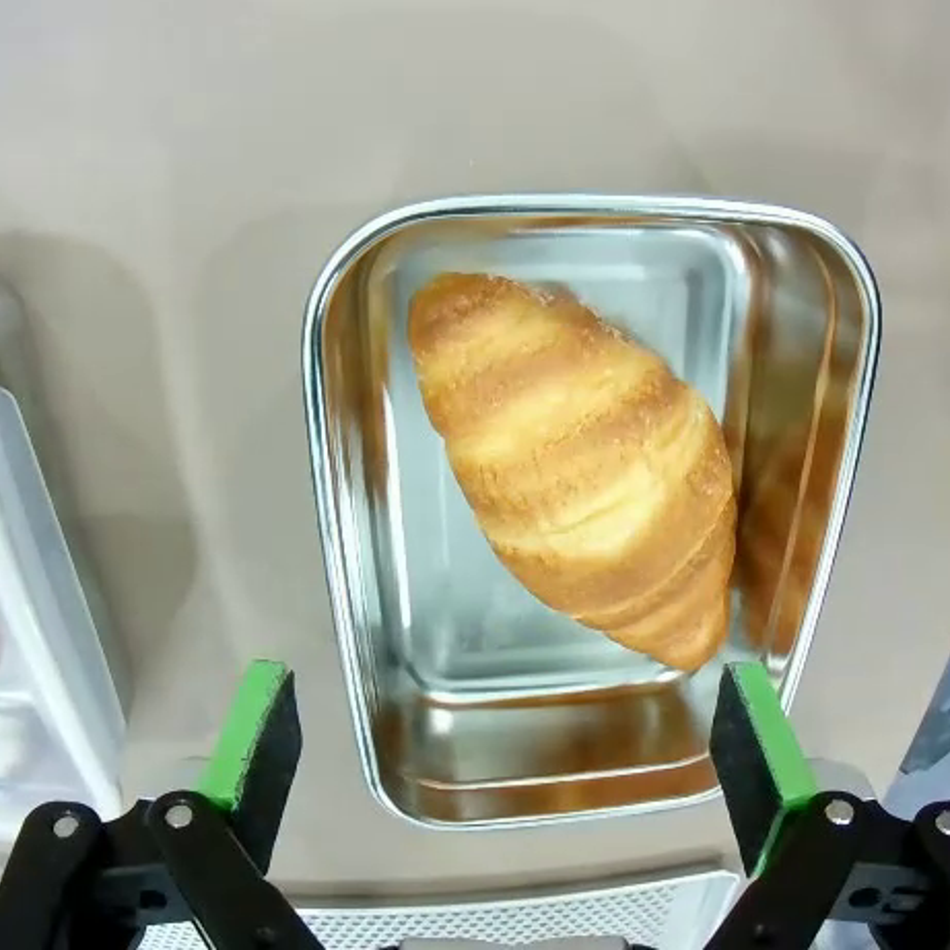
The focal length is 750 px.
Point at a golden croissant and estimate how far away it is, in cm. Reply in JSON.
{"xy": [575, 456], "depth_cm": 17.3}
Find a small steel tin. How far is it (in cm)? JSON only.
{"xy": [338, 477], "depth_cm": 16.6}
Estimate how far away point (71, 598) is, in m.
0.180
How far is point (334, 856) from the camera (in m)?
0.303
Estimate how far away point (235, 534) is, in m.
0.225
